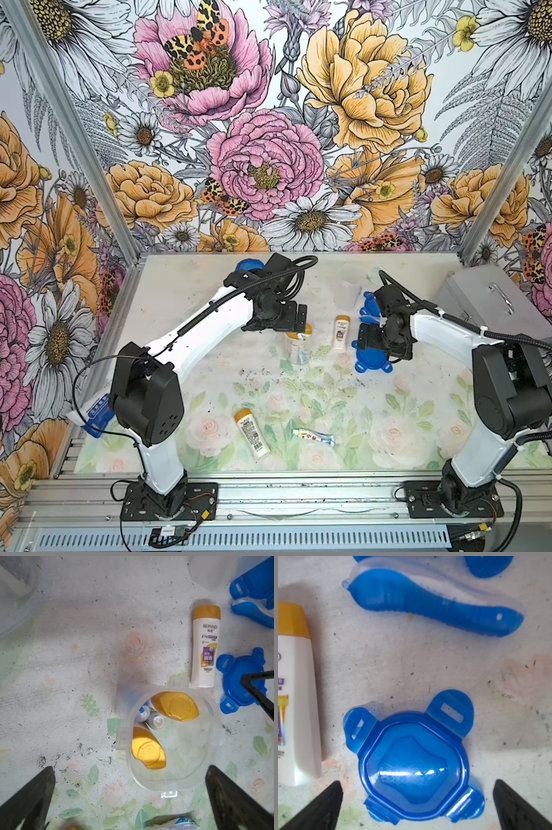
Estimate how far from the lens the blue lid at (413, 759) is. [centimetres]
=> 11.8
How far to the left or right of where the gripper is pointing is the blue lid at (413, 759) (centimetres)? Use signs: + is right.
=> -0.3
